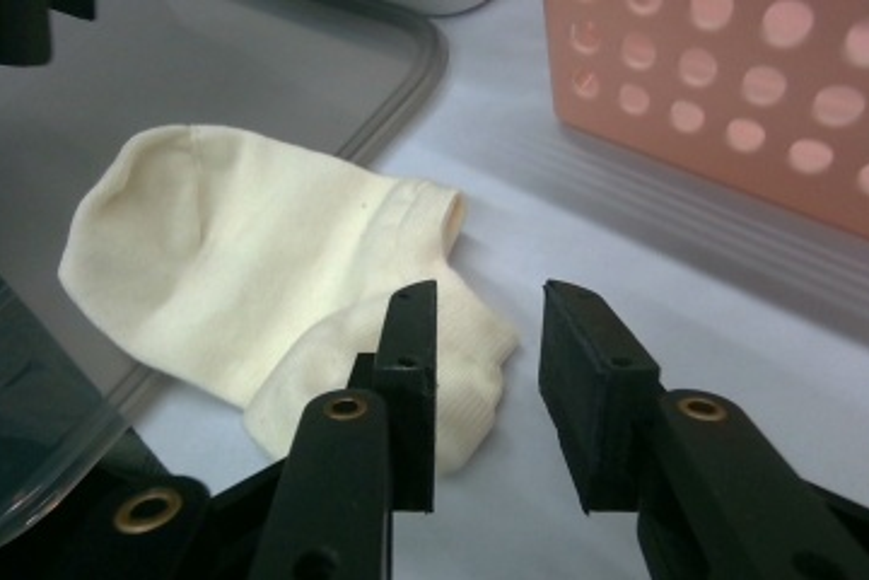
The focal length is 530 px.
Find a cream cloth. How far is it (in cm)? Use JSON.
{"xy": [245, 245], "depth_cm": 15.7}
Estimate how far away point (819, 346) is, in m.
0.12
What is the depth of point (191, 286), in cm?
15.5
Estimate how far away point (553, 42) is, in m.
0.14
